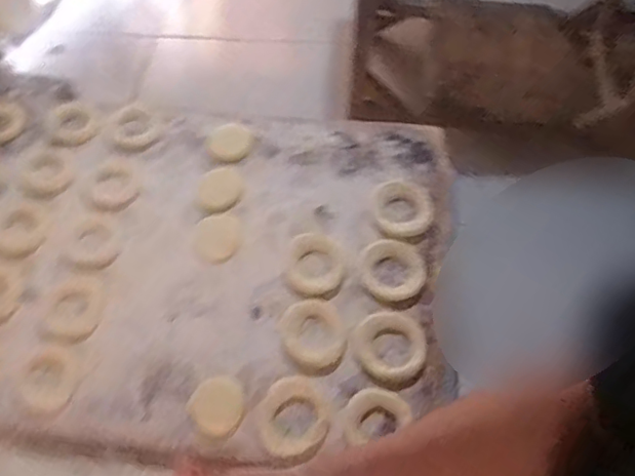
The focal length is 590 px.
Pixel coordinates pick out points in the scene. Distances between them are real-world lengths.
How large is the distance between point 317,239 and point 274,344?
0.426 feet

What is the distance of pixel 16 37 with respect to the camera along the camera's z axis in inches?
89.43

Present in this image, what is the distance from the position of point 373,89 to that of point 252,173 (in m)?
1.212

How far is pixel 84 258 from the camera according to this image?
2.143ft

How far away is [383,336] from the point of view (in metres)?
0.592

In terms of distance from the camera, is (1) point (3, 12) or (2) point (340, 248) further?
(1) point (3, 12)

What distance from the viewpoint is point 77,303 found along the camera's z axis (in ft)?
2.047

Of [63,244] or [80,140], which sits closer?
[63,244]

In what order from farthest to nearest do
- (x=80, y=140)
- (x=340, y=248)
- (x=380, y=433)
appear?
(x=80, y=140)
(x=340, y=248)
(x=380, y=433)

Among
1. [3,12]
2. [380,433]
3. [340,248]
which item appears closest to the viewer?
[380,433]

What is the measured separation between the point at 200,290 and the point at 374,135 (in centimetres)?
28.6

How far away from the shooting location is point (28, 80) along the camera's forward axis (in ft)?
6.851

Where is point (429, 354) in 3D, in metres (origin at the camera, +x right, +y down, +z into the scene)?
(0.109, 0.114, 0.582)

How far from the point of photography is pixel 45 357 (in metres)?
0.589

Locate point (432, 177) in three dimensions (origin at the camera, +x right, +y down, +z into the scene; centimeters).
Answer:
(13.4, -7.0, 69.3)

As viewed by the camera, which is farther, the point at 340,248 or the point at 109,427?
the point at 340,248

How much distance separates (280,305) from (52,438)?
0.812 feet

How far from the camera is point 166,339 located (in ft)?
1.990

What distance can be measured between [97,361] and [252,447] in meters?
0.184

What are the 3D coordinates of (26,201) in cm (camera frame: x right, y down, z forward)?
(-34.0, -4.3, 68.9)

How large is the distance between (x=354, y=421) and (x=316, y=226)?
0.217 m

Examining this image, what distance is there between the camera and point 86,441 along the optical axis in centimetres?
55.4

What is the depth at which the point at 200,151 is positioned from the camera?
720 mm
